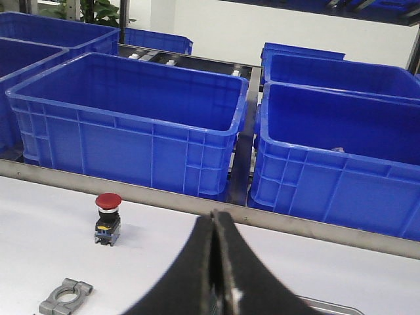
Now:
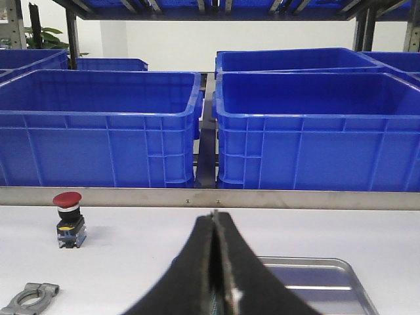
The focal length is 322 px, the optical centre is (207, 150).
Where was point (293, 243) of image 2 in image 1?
[314, 281]
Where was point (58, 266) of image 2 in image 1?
[92, 263]
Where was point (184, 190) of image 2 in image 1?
[215, 202]
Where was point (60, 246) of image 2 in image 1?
[95, 241]
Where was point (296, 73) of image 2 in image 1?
[347, 95]
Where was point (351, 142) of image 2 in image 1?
[392, 188]
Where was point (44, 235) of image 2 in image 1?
[82, 226]
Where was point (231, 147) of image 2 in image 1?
[268, 170]
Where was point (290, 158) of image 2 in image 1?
[326, 192]
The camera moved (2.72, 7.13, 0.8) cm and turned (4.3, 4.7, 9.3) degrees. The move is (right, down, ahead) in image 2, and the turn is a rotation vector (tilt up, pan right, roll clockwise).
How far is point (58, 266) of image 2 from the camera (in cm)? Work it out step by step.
In image 1: (92, 263)
Lens distortion: small
With the camera's turn undone = (92, 263) rotated by (-4.3, -4.7, -9.3) degrees = (80, 316)
Parallax in y = 316 − 266 = 50 px
Pixels from centre = 316 − 150 = 166 px
Depth = (focal length × move down − pixels from centre × move ahead) ÷ parallax = (322 × 7.13 − 166 × 0.8) ÷ 50 = (2295.86 − 132.8) ÷ 50 = 2163.06 ÷ 50 = 43.3 cm
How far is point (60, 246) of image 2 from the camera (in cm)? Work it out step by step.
In image 1: (95, 241)
Lens distortion: small
With the camera's turn undone = (95, 241) rotated by (-4.3, -4.7, -9.3) degrees = (80, 291)
Parallax in y = 291 − 246 = 45 px
Pixels from centre = 291 − 150 = 141 px
Depth = (focal length × move down − pixels from centre × move ahead) ÷ parallax = (322 × 7.13 − 141 × 0.8) ÷ 45 = (2295.86 − 112.8) ÷ 45 = 2183.06 ÷ 45 = 48.5 cm
